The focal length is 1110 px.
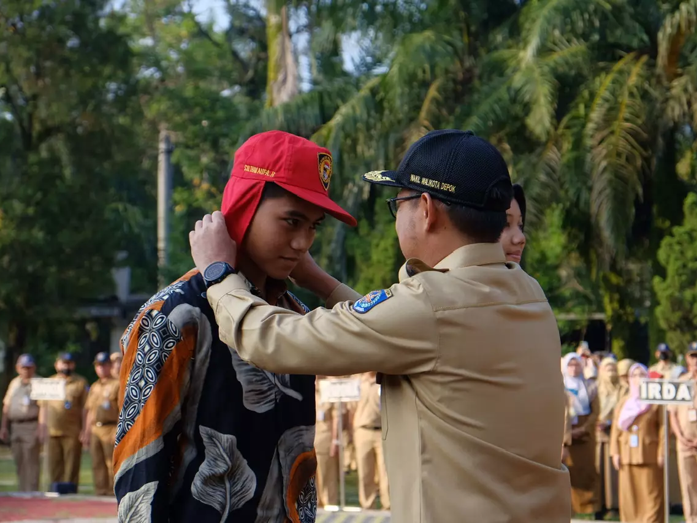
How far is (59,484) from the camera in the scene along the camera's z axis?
1366 cm

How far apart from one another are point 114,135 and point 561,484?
22221mm

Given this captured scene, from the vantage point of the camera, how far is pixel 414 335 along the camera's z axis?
248 cm

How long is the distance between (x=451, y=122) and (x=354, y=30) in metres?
4.00

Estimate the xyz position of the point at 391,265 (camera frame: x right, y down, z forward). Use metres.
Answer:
(0.75, 0.08, 19.53)

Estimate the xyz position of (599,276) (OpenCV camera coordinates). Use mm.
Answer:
(4343, 265, 19245)

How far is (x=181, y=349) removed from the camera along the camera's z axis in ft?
8.84

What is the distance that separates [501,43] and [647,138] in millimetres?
4183

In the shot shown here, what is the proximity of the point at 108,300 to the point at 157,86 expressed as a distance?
27.9ft

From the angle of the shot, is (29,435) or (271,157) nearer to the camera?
(271,157)

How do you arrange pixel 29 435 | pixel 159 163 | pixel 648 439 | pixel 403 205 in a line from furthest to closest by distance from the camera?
pixel 159 163 > pixel 29 435 > pixel 648 439 > pixel 403 205

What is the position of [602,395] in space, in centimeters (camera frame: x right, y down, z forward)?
(311, 164, 1361)

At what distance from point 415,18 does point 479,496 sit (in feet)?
58.8

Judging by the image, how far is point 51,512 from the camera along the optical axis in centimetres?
1019

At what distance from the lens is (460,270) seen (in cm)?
261

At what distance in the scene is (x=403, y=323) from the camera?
2.48 metres

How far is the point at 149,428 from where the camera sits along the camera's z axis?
8.59ft

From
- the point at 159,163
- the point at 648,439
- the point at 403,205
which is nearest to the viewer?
the point at 403,205

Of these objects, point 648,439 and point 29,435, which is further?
point 29,435

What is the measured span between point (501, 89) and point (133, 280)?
63.5 ft

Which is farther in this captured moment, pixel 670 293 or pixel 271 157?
pixel 670 293

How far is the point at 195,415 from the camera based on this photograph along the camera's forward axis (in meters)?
2.73

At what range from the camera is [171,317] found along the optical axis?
271 cm
